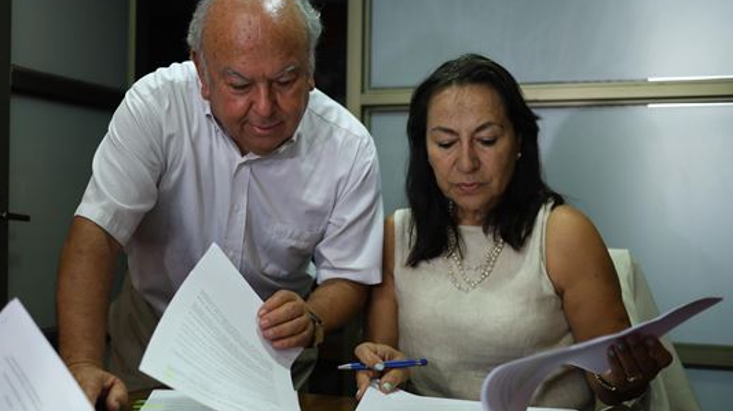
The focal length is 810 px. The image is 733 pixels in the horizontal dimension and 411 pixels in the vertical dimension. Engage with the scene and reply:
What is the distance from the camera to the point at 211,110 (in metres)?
1.58

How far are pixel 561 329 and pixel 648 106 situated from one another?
148cm

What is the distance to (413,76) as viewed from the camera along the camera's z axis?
2.89 metres

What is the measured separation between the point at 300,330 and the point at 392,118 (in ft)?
6.02

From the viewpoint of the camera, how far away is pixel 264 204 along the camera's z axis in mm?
1615

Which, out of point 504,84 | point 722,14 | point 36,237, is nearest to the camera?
point 504,84

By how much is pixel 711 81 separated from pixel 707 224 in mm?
458

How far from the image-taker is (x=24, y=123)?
2939 mm

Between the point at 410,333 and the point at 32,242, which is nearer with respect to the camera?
the point at 410,333

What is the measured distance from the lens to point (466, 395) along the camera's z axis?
1.39 metres

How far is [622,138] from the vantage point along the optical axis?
2.70 metres

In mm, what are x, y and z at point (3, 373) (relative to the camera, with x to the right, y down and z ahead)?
(-351, 162, 778)

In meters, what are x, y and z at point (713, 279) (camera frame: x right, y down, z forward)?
(1.12, 0.24, 2.61)

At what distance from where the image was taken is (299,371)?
178cm

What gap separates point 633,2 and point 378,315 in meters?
1.69

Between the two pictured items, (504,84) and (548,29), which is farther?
(548,29)

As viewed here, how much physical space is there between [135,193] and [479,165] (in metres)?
0.62

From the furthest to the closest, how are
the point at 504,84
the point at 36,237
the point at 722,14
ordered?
the point at 36,237, the point at 722,14, the point at 504,84

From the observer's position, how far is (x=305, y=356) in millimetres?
1781

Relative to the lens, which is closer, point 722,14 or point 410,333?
point 410,333

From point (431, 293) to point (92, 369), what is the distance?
1.97ft

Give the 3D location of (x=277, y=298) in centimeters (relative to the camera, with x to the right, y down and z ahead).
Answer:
(-13, 14, 117)

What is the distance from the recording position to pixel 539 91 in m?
2.73
